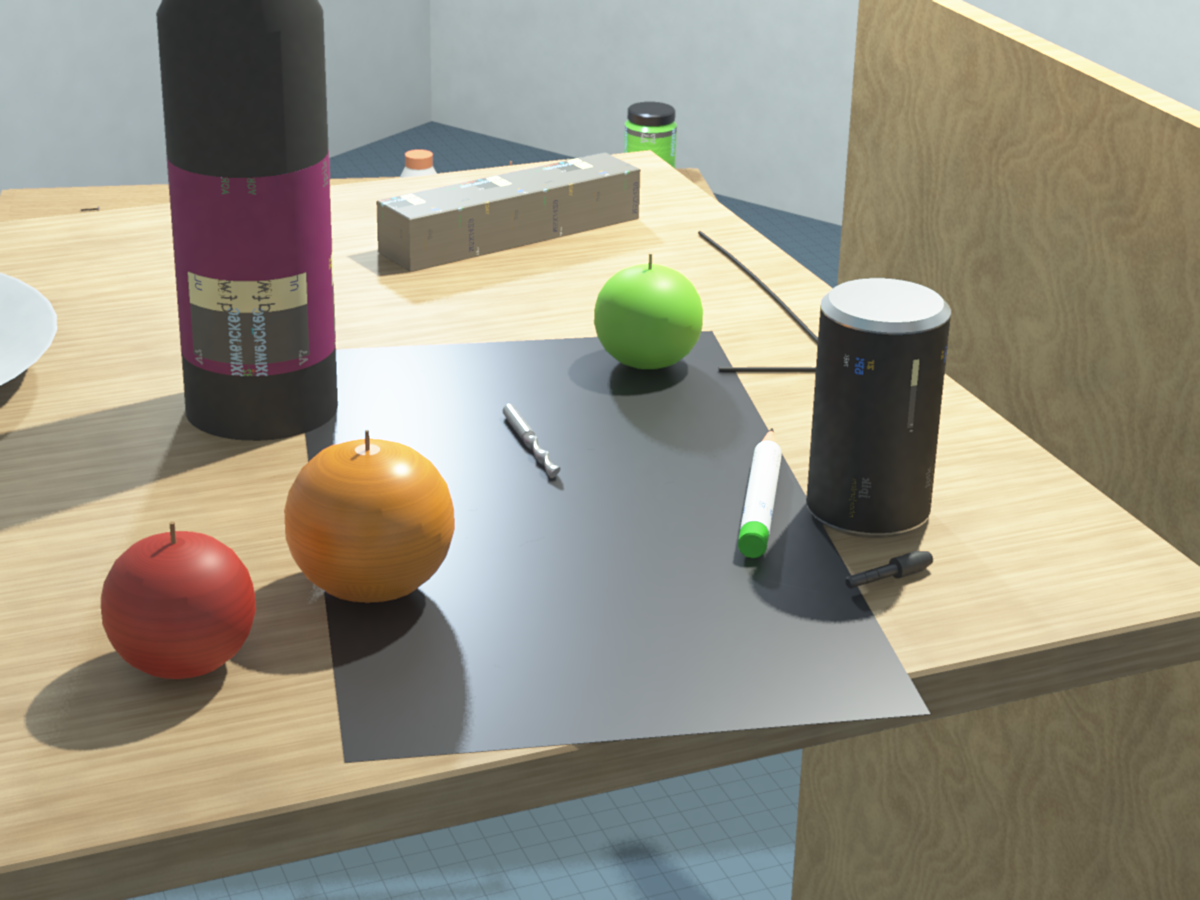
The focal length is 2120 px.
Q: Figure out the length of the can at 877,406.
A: 13 cm.
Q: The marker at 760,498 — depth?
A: 111 cm.
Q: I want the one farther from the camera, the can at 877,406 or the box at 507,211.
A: The box.
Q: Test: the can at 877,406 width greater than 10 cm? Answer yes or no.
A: No.
